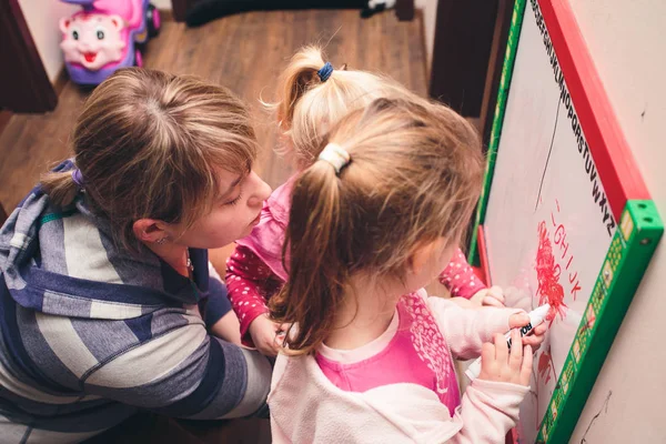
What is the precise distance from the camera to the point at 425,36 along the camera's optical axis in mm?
2488

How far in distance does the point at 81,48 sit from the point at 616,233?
2.14 metres

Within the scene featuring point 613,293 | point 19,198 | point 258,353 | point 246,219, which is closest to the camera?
point 613,293

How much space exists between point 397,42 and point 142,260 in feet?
6.20

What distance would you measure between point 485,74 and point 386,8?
90 cm

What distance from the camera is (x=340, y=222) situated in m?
0.61

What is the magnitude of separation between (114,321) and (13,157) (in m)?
1.47

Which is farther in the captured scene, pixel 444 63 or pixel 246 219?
pixel 444 63

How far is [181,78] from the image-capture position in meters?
0.87

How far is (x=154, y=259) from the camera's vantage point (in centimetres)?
95

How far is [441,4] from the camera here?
1938 millimetres

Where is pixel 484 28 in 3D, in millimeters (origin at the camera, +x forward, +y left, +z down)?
(1940, -472, -603)

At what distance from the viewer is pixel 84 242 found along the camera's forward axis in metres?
0.90

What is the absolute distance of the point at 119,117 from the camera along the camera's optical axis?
2.64 ft

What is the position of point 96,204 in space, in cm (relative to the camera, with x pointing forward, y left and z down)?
(90, 34, -2)

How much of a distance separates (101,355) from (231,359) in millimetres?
232

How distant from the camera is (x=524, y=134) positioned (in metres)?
0.97

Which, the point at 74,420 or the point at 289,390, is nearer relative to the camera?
the point at 289,390

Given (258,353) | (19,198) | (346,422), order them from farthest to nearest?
(19,198), (258,353), (346,422)

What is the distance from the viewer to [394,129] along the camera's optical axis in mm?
617

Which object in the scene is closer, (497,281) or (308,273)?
(308,273)

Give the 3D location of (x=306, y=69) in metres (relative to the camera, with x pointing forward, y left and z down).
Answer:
(0.96, 0.04, -0.23)

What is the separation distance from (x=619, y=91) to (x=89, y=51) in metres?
2.07
